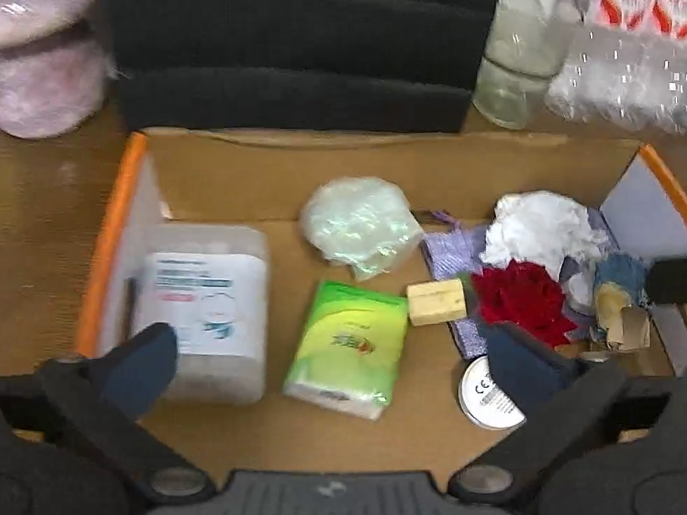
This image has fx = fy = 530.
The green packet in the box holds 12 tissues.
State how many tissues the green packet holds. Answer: 12 tissues
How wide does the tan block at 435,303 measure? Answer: 3.2 cm
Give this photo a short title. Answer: Gripper Above a Box of Oddments
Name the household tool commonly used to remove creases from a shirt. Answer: An iron
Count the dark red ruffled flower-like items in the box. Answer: Just one
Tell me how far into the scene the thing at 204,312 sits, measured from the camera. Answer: 22.8 cm
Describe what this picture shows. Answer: A gripper is poised over an open cardboard box holding assorted small items, including a green packet, a labelled plastic container and a dark red ruffled object.
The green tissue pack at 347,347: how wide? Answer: 4.9 cm
